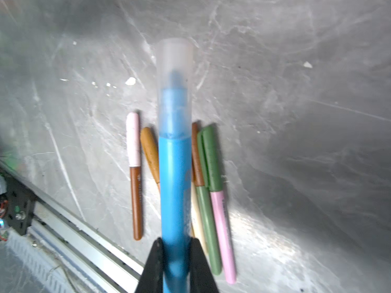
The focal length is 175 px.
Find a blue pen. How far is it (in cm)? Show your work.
Pixel: (174, 173)
Endpoints: (160, 173), (190, 173)
Apparent size = 190 − 160 = 30 px
Physical size ≈ 1.4 cm
Distance = focal length × physical size / apparent size = 175 × 1.4 / 30 = 8.2 cm
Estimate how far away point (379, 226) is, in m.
0.126
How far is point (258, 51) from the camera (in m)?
0.157
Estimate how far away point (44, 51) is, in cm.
28.5
